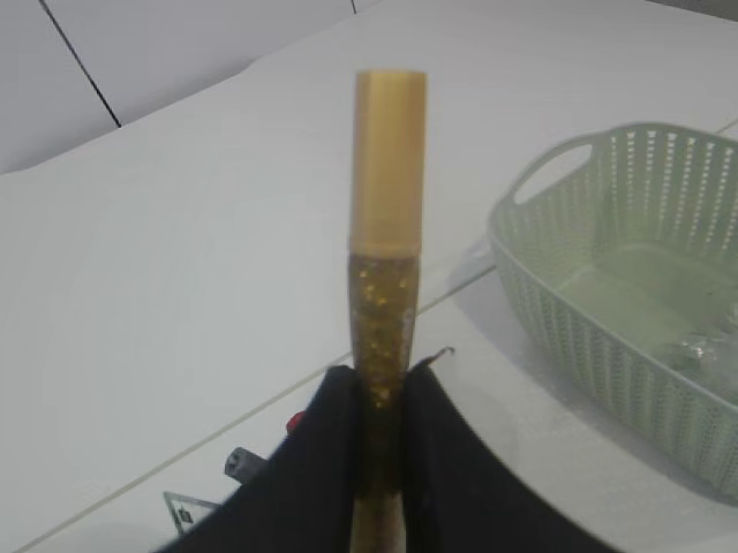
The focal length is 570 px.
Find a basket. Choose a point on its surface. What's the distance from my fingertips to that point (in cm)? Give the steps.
Where the fingertips would meet: pixel (380, 406), depth ≈ 12.0 cm
Basket: pixel (616, 259), depth ≈ 40.0 cm
Forward = object depth − fingertip depth = 40.0 − 12.0 = 28.0 cm
Right of the fingertips ≈ 17.1 cm
Down from the fingertips ≈ -3.0 cm
Distance = √(forward² + right² + down²) = √(28.0² + 17.1² + (-3.0)²) = 32.9 cm
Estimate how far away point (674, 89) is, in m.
0.536
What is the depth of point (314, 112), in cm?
68.4
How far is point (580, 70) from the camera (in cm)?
60.3
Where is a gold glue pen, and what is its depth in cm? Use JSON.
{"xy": [390, 97], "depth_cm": 9.4}
